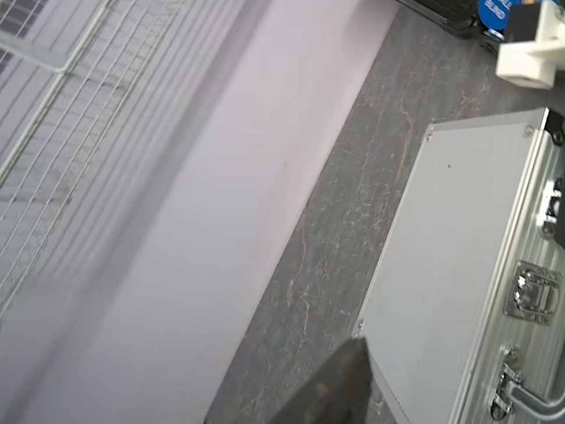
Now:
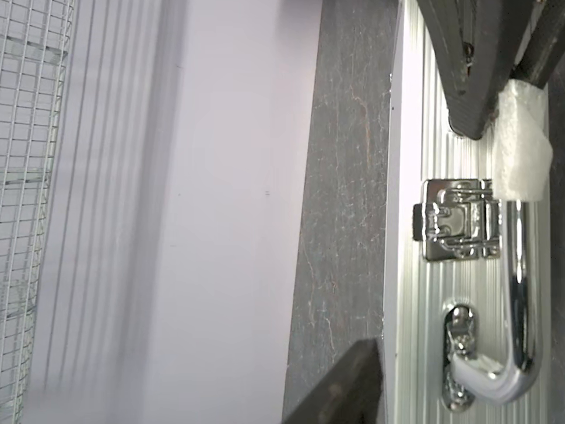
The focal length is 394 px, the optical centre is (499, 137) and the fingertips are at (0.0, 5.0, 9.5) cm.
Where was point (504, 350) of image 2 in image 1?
[542, 388]
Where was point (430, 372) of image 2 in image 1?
[486, 387]
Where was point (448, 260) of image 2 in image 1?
[516, 317]
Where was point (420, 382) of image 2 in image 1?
[479, 392]
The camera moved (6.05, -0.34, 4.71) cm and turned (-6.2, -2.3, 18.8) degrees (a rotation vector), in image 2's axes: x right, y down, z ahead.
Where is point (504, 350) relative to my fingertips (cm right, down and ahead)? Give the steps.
Same point in image 1: (542, 388)
Lens distortion: small
Corrected for the turn = (542, 388) rotated by (6.2, 2.3, -18.8) degrees = (623, 307)
Parallax in x = 623 - 504 = 119 px
Pixels from centre = 623 - 499 = 124 px
Depth = (focal length × move right - pixels from centre × move ahead) / parallax = (394 × 6.05 - 124 × 4.71) / 119 = (2383.7 - 584.04) / 119 = 1799.66 / 119 = 15.1 cm
Right of the camera ≈ 0.2 cm
Down from the camera ≈ 7.7 cm
Offset = (right, down, depth) - fingertips = (0.2, 7.7, 15.1) - (0.0, 5.0, 9.5) = (0.2, 2.7, 5.6) cm
Between the fingers? no
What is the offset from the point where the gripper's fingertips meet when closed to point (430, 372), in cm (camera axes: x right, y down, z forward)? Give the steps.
Same point in image 1: (486, 387)
Lens distortion: small
Corrected for the turn = (486, 387) rotated by (6.2, 2.3, -18.8) degrees = (572, 321)
Parallax in x = 572 - 430 = 142 px
Pixels from centre = 572 - 499 = 73 px
Depth = (focal length × move right - pixels from centre × move ahead) / parallax = (394 × 6.05 - 73 × 4.71) / 142 = (2383.7 - 343.83) / 142 = 2039.87 / 142 = 14.4 cm
Right of the camera ≈ -2.5 cm
Down from the camera ≈ 8.1 cm
Offset = (right, down, depth) - fingertips = (-2.5, 8.1, 14.4) - (0.0, 5.0, 9.5) = (-2.5, 3.1, 4.9) cm
Between the fingers? no
